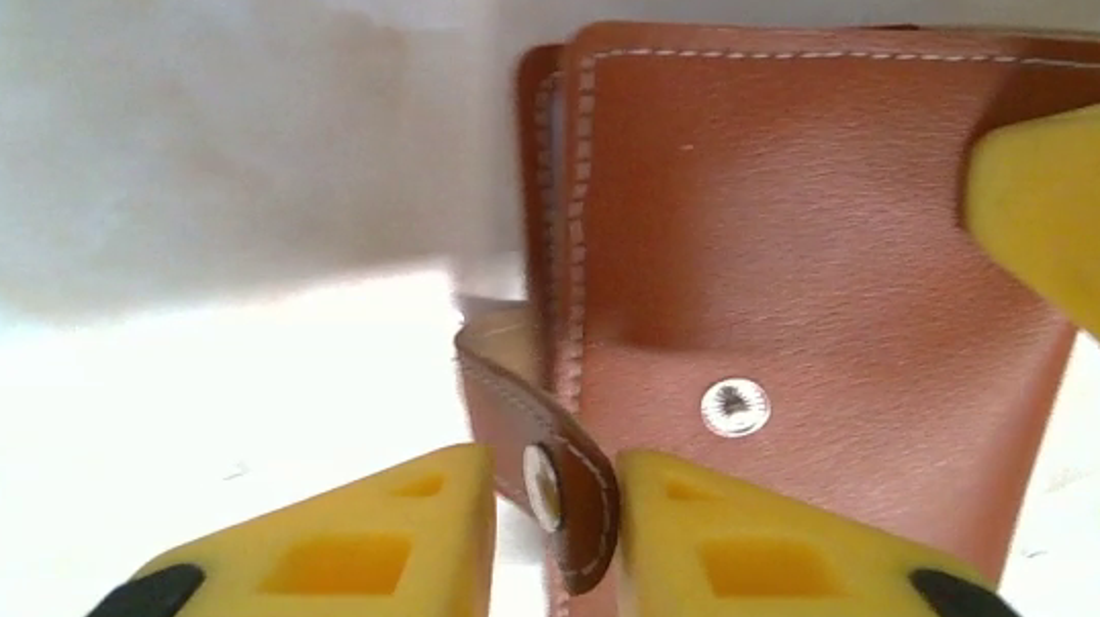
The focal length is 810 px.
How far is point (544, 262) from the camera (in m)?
0.121
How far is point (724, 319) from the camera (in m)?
0.114
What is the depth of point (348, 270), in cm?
12.2
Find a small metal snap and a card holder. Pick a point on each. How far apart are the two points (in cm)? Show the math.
Small metal snap: at (737, 409), depth ≈ 11.9 cm
Card holder: at (769, 303), depth ≈ 11.3 cm
Gap in the image plane ≈ 1.7 cm
Depth gap = 11.9 - 11.3 = 0.6 cm
Total distance = sqrt(gap in the image plane^2 + depth gap^2) = sqrt(1.7^2 + 0.6^2) = 1.8 cm
